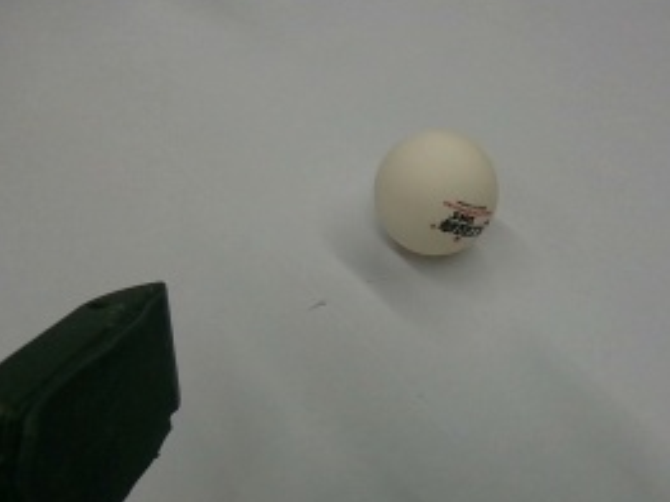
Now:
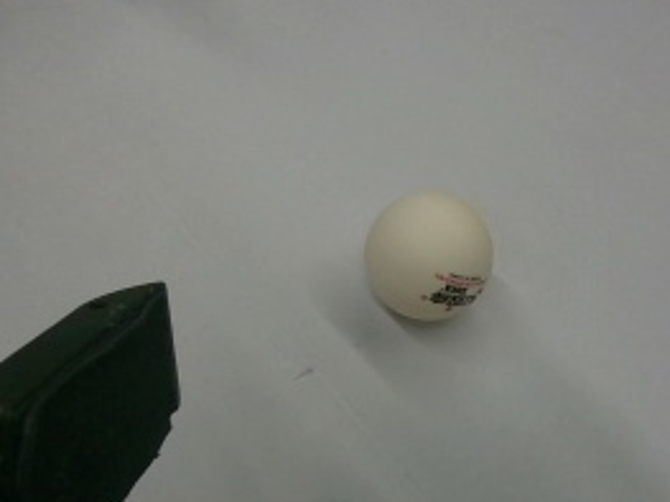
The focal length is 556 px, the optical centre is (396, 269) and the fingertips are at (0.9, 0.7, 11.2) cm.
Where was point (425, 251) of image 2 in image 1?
[433, 182]
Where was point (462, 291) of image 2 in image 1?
[470, 220]
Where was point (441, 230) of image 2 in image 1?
[449, 161]
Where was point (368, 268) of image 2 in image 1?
[377, 209]
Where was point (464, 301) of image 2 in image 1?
[472, 232]
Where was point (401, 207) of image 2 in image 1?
[408, 144]
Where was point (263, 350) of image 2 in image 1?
[276, 285]
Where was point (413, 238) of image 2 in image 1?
[421, 170]
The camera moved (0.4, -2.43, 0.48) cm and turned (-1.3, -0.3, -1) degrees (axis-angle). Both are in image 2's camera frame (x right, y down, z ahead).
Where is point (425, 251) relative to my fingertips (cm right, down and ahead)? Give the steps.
Match in image 1: (433, 182)
Lens distortion: small
Corrected for the turn = (433, 182) rotated by (1.3, 0.3, 1) degrees = (438, 170)
Shift in y = 170 − 251 = -81 px
Pixels from centre = 170 − 269 = -99 px
Depth = (focal length × move down − pixels from centre × move ahead) ÷ shift = (556 × (-2.43) − (-99) × 0.48) ÷ (-81) = (-1351.08 − (-47.52)) ÷ (-81) = -1303.56 ÷ (-81) = 16.1 cm
Right of the camera = (x − centre x) × depth ÷ focal length = (425 − 396) × 16.1 ÷ 556 = 0.8 cm
Down from the camera = (y − centre y) × depth ÷ focal length = (251 − 269) × 16.1 ÷ 556 = -0.5 cm
From the fingertips = (right, down, depth) − fingertips = (0.8, -0.5, 16.1) − (0.9, 0.7, 11.2) = (-0.1, -1.2, 4.9) cm
Between the fingers? no
